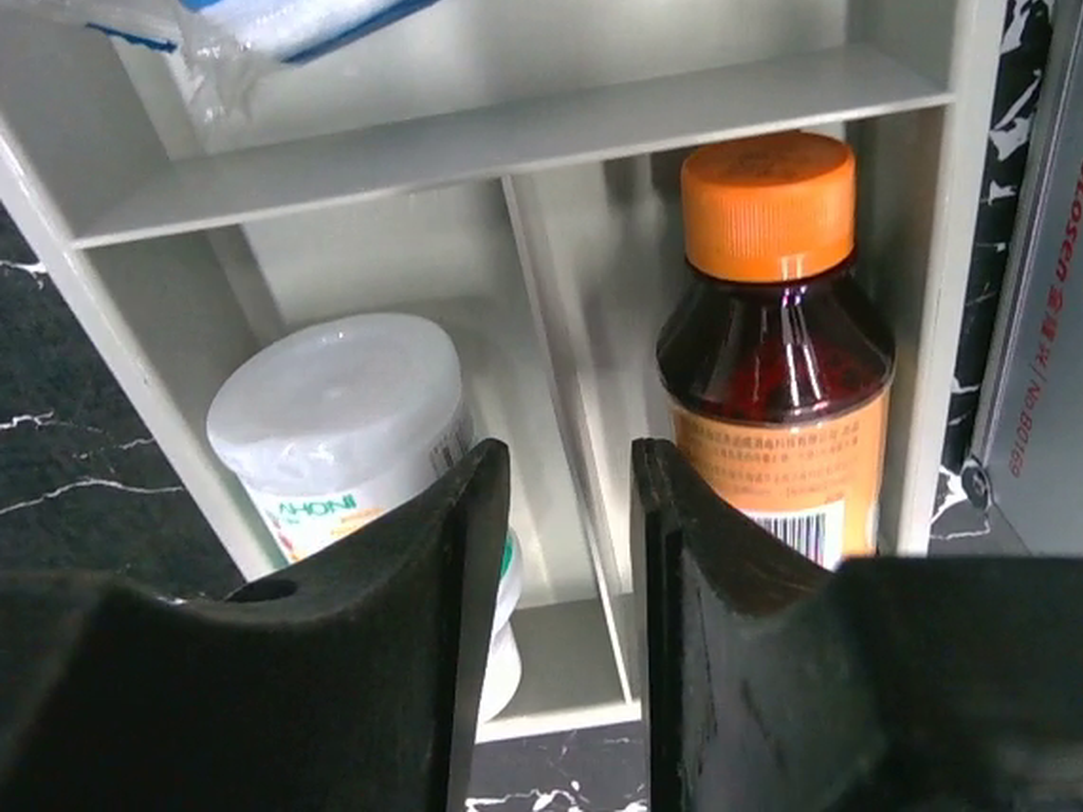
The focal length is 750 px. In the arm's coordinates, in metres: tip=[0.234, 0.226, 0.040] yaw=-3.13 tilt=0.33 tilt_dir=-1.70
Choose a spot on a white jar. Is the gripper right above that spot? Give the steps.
White jar: pixel (344, 418)
Spot straight below the gripper: (566, 418)
Gap right in the image ~ -0.038 m
Gap up in the image ~ 0.017 m
Image right, in the arm's axes = (cos(yaw), sin(yaw)) = (cos(-3.13), sin(-3.13)) = (-1.000, -0.012)
Image up, in the arm's axes = (-sin(yaw), cos(yaw)) = (0.012, -1.000)
Move = gap right * image right + gap up * image up = -0.038 * (-1.000, -0.012) + 0.017 * (0.012, -1.000) = (0.038, -0.017) m
Target = tip + move = (0.234, 0.226) + (0.038, -0.017) = (0.272, 0.209) m
Distance to move = sqrt(0.038**2 + (-0.017)**2) = 0.042 m
Lined up (within 0.02 m)? 0.042 >= 0.02, so no
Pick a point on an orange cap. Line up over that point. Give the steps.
Orange cap: pixel (769, 200)
Spot straight below the gripper: (566, 418)
Gap right in the image ~ 0.032 m
Gap up in the image ~ 0.055 m
Image right, in the arm's axes = (cos(yaw), sin(yaw)) = (cos(-3.13), sin(-3.13)) = (-1.000, -0.012)
Image up, in the arm's axes = (-sin(yaw), cos(yaw)) = (0.012, -1.000)
Move = gap right * image right + gap up * image up = 0.032 * (-1.000, -0.012) + 0.055 * (0.012, -1.000) = (-0.031, -0.055) m
Target = tip + move = (0.234, 0.226) + (-0.031, -0.055) = (0.203, 0.171) m
Distance to move = sqrt((-0.031)**2 + (-0.055)**2) = 0.063 m
Lined up before the move (within 0.02 m)? 0.063 >= 0.02, so no
